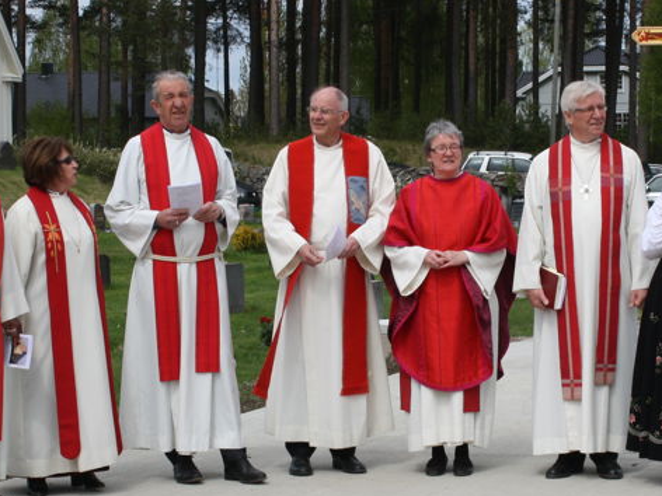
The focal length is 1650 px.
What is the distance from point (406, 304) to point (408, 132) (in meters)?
48.7

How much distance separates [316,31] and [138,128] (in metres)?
8.61

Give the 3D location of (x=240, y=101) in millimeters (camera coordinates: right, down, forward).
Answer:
(-4344, -7058, 80070)

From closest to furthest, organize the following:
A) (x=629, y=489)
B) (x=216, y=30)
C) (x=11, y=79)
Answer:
(x=629, y=489) < (x=11, y=79) < (x=216, y=30)

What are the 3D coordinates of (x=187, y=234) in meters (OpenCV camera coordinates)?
(-0.82, -0.07, 9.43)

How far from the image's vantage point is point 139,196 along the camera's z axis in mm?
9470

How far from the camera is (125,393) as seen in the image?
942 cm

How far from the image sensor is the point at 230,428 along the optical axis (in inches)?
368

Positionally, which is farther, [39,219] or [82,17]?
[82,17]

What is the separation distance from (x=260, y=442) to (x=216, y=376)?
60.5 inches

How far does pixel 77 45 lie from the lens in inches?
2192

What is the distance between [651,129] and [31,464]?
43460 millimetres

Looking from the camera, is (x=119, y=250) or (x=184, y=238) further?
(x=119, y=250)

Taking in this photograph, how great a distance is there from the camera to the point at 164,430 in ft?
30.8

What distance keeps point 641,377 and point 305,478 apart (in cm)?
200

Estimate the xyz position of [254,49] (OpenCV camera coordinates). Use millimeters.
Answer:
(-2767, -7215, 60472)

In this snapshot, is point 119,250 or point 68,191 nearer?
point 68,191

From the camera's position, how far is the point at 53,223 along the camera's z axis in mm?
9025

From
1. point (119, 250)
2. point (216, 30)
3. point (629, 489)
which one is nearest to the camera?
point (629, 489)

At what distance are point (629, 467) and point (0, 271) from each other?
3855 mm

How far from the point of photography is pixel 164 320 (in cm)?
934

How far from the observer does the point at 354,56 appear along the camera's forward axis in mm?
77574

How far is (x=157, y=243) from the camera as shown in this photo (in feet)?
30.9
